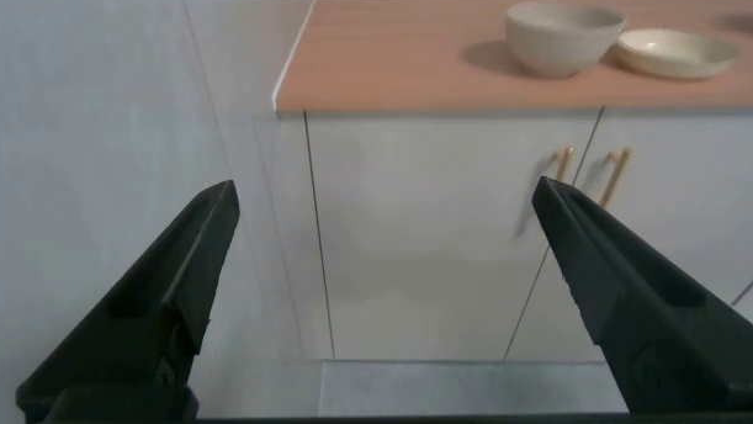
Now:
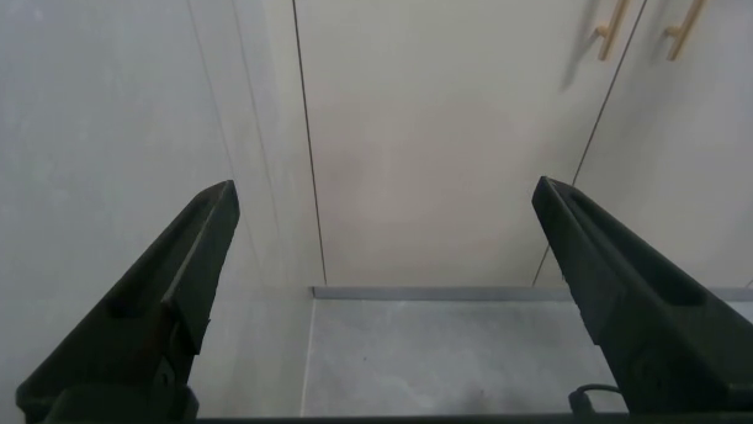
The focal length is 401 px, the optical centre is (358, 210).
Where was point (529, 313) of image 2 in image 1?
[505, 375]
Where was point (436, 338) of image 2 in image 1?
[427, 398]
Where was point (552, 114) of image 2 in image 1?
[512, 256]
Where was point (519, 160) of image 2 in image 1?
[488, 282]
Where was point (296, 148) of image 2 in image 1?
[314, 270]
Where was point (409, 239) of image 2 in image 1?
[403, 327]
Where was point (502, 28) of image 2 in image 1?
[470, 209]
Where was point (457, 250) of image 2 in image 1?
[443, 334]
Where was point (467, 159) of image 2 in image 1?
[448, 280]
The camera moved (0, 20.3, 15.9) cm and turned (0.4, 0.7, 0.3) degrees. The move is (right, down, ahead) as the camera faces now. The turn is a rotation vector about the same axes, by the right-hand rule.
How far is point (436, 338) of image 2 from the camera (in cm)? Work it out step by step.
Match in image 1: (427, 398)
Lens distortion: small
With the camera's turn undone = (427, 398) rotated by (-0.4, -0.7, -0.3) degrees = (423, 401)
Parallax in y = 401 − 338 = 63 px
Pixels from centre = 401 − 210 = 191 px
Depth = (focal length × move down − pixels from centre × move ahead) / parallax = (401 × 20.3 − 191 × 15.9) / 63 = (8140.3 − 3036.9) / 63 = 5103.4 / 63 = 81.0 cm
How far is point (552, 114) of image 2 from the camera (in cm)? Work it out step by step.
Match in image 1: (512, 256)
Lens distortion: small
With the camera's turn undone = (512, 256) rotated by (-0.4, -0.7, -0.3) degrees = (507, 258)
Parallax in y = 258 − 114 = 144 px
Pixels from centre = 258 − 210 = 48 px
Depth = (focal length × move down − pixels from centre × move ahead) / parallax = (401 × 20.3 − 48 × 15.9) / 144 = (8140.3 − 763.2) / 144 = 7377.1 / 144 = 51.2 cm
